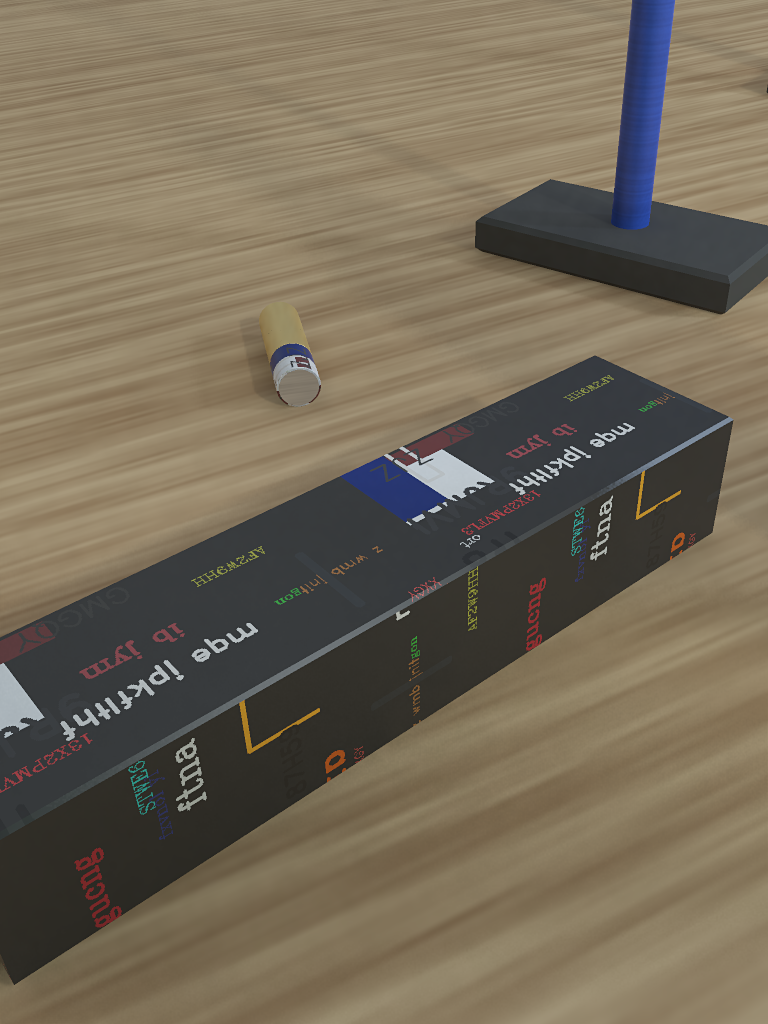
In this image, the depth of the battery @ 289,355 is roughly 33.9 cm.
Looking at point 374,862 and point 117,208, the camera sits closer to point 374,862.
Looking through the camera, point 316,733 is about 20.7 cm away.
Looking through the camera, point 584,933 is about 18.9 cm away.
The z-distance from the camera to point 624,234 is 40.8 cm.
From the lens, point 547,371 is about 35.4 cm away.
Straight-line distance, point 584,933 to the battery @ 289,355: 20.6 cm.
distance from point 737,22 to point 624,234 is roughly 44.8 cm
